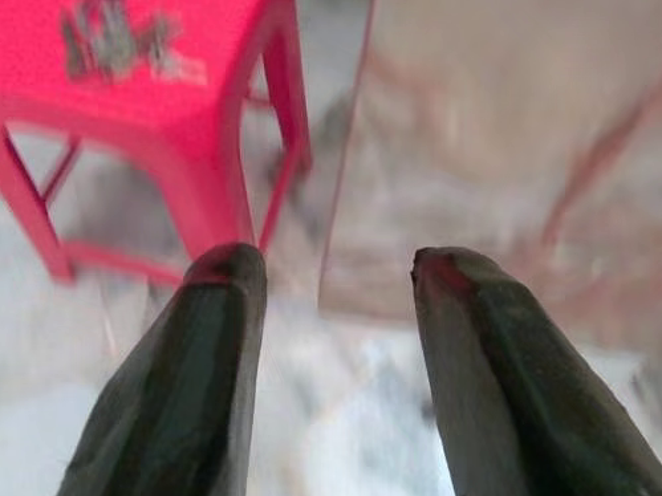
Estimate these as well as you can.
**please estimate depth for the point at (648, 391)**
33.7 in.

**Find the real distance, not the image one, between the point at (553, 100) and the point at (555, 165).**
2.5 in.

**whats closer to the camera the point at (555, 165) or the point at (553, 100)**
The point at (553, 100).

**I'm wondering how far the point at (573, 35) is from the point at (572, 247).**
9.0 in.

